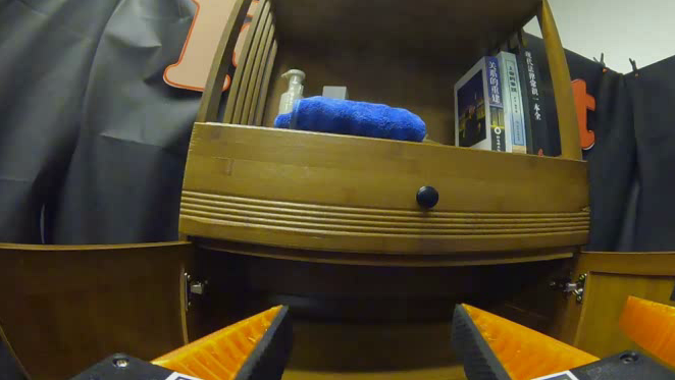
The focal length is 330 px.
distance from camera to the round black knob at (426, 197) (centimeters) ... 35.1
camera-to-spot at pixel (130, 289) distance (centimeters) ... 23.7
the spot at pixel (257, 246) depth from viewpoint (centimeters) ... 36.0
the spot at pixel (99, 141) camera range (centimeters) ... 58.5
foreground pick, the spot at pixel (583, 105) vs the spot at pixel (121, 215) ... spot at pixel (121, 215)
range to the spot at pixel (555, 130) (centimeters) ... 51.2
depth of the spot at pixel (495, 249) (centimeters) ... 35.6
